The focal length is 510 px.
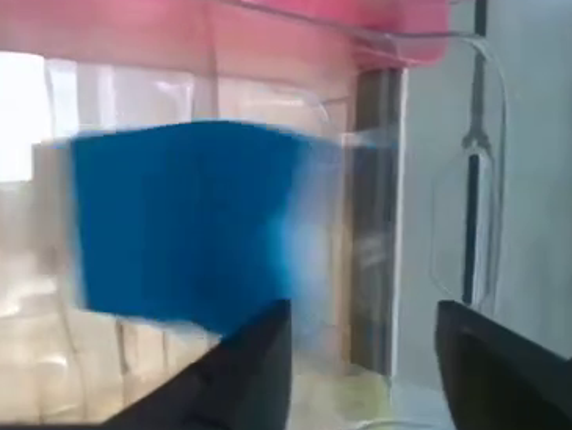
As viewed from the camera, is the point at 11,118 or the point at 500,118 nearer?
the point at 11,118

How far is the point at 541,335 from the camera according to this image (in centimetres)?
227.8

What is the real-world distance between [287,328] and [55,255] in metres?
0.16

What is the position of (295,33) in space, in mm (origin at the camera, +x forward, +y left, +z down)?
(231, -5, -81)

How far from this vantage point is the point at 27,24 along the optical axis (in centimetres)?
20.9

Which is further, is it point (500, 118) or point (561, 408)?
point (500, 118)

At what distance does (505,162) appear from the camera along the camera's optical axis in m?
2.04

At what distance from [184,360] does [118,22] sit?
160 millimetres

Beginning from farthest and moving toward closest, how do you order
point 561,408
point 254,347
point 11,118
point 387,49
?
point 387,49 > point 11,118 > point 254,347 > point 561,408

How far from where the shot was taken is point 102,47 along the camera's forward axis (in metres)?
0.23

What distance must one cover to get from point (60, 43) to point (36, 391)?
145 millimetres

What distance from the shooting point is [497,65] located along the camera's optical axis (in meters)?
1.98

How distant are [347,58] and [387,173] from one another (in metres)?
0.07

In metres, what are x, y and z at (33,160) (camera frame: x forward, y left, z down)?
(0.214, 0.102, -0.022)

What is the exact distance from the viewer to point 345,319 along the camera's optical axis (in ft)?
1.04

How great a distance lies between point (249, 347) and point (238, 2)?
0.20 meters

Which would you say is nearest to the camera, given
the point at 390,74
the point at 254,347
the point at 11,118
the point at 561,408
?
the point at 561,408

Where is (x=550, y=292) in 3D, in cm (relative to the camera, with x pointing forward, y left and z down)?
(230.8, -124.7, 36.5)

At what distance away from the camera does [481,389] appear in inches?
3.16

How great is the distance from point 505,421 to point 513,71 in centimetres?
226.0

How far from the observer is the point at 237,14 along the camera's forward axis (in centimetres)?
23.7

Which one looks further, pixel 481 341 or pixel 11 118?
pixel 11 118

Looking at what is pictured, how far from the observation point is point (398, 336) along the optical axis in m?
0.32
